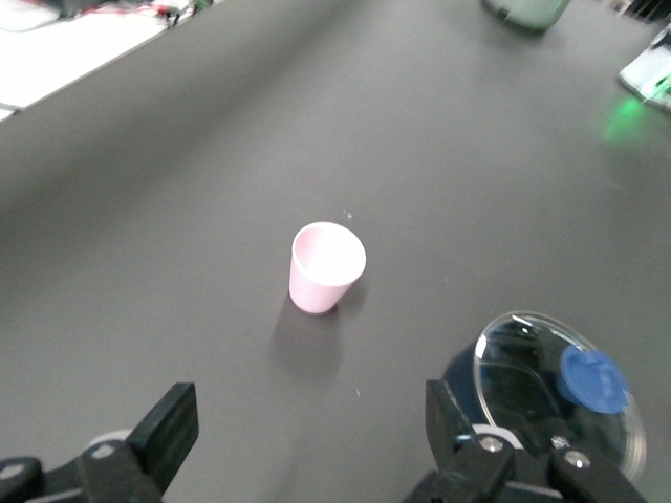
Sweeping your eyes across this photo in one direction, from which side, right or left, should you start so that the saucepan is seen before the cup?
right
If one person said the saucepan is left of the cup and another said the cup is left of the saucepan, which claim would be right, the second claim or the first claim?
the second claim
